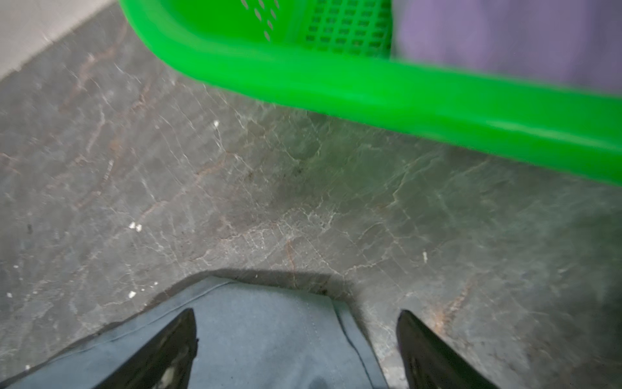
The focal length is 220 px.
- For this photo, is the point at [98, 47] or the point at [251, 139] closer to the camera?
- the point at [251, 139]
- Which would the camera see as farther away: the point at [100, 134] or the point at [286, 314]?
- the point at [100, 134]
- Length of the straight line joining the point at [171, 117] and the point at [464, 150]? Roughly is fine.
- roughly 22cm
